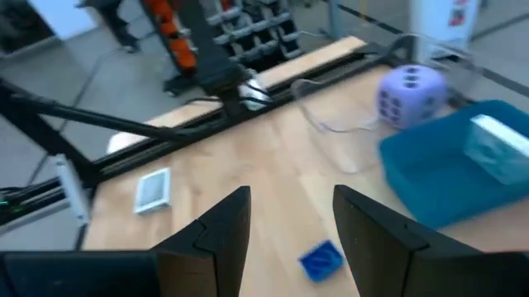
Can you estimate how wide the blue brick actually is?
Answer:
It measures about 46 mm.
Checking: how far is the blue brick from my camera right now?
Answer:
331 mm or so.
